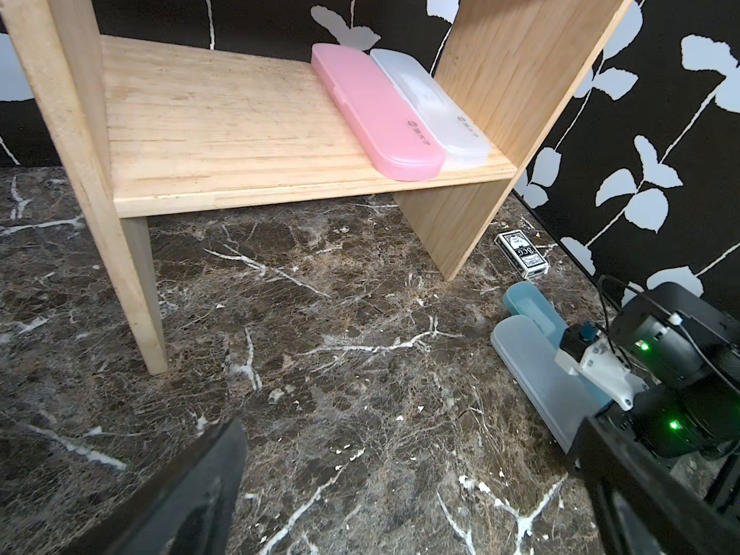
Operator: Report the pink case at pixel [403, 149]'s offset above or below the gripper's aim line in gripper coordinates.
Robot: Up 0.023 metres.
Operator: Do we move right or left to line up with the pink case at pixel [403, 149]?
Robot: Left.
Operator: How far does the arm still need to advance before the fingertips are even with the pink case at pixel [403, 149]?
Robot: 0.247 metres.
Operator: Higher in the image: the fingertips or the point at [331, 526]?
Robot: The fingertips.
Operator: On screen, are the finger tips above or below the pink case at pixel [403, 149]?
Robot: Below.
